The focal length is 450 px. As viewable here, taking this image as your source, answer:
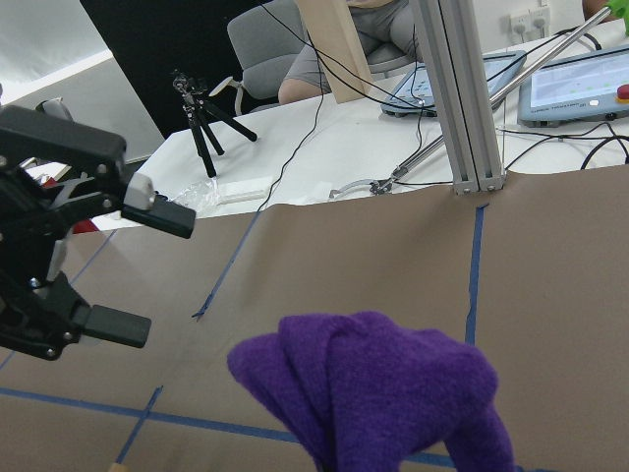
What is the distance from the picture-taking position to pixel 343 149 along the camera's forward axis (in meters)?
1.117

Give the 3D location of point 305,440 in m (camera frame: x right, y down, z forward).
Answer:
(-0.004, 0.073, 0.160)

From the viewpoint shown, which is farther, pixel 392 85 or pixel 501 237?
pixel 392 85

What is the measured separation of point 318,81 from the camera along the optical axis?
1508 mm

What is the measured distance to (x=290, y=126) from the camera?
1347 mm

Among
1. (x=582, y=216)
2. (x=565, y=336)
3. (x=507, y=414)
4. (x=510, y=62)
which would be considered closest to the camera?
(x=507, y=414)

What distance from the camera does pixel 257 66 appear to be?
2.364m

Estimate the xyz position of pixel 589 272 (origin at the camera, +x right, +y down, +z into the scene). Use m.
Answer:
(0.294, 0.041, 0.488)

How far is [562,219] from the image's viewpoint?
0.556 m

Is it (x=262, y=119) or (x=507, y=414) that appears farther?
(x=262, y=119)

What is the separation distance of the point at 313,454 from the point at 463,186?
549 millimetres

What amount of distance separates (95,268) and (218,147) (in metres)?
0.554

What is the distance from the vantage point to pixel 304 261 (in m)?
0.694

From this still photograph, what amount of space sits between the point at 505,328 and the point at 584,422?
115 mm

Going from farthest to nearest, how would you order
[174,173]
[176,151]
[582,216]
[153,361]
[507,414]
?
[176,151] > [174,173] > [153,361] > [582,216] > [507,414]

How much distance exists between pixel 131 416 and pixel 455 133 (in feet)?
1.854

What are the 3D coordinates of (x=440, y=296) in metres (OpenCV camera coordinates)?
(0.150, 0.074, 0.544)

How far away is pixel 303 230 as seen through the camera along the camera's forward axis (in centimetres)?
75.4

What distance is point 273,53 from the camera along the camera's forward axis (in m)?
2.285

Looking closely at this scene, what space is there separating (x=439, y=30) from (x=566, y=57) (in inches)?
25.82

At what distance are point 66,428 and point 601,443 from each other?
64.5 centimetres

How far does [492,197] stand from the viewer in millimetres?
630

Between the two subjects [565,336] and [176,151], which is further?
[176,151]
